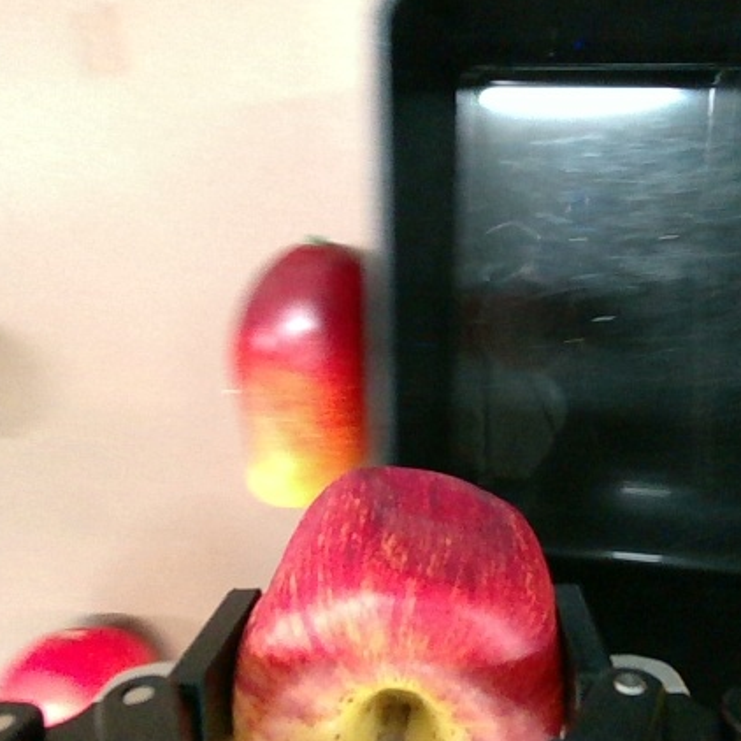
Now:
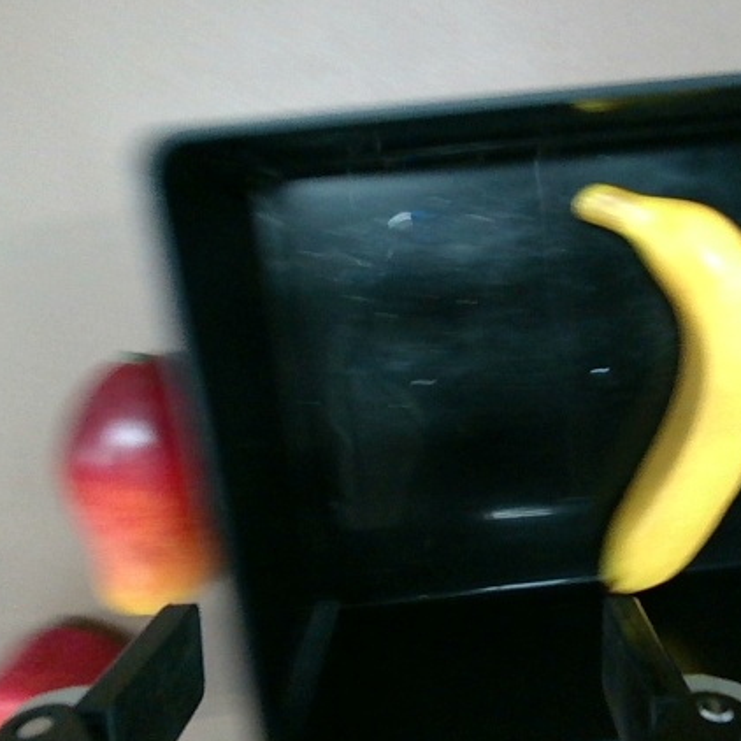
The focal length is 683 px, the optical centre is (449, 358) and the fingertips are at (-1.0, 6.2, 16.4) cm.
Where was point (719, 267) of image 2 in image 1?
out of view
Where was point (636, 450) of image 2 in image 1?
out of view
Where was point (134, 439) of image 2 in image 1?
[304, 324]
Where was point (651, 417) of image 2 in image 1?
out of view
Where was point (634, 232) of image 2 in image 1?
out of view
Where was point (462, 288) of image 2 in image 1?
[666, 222]
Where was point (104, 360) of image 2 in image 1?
[290, 243]
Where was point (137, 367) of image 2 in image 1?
[320, 252]
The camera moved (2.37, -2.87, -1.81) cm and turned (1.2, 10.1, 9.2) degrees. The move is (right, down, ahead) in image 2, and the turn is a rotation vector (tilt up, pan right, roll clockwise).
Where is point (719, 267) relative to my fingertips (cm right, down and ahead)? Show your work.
In image 1: out of view, so can't triangulate
Estimated depth ≈ 28.2 cm
Right of the camera = (x - centre x) · depth / focal length = (719 - 449) · 28.2 / 683 = 11.1 cm
Down from the camera = (y - centre y) · depth / focal length = (267 - 358) · 28.2 / 683 = -3.8 cm
Offset = (right, down, depth) - fingertips = (11.1, -3.8, 28.2) - (-1.0, 6.2, 16.4) = (12.1, -10.0, 11.8) cm
Is that point where the fingertips would close? no
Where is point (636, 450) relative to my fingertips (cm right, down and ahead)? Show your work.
In image 1: out of view, so can't triangulate
Estimated depth ≈ 33.8 cm
Right of the camera = (x - centre x) · depth / focal length = (636 - 449) · 33.8 / 683 = 9.3 cm
Down from the camera = (y - centre y) · depth / focal length = (450 - 358) · 33.8 / 683 = 4.6 cm
Offset = (right, down, depth) - fingertips = (9.3, 4.6, 33.8) - (-1.0, 6.2, 16.4) = (10.3, -1.6, 17.4) cm
Is that point where the fingertips would close? no
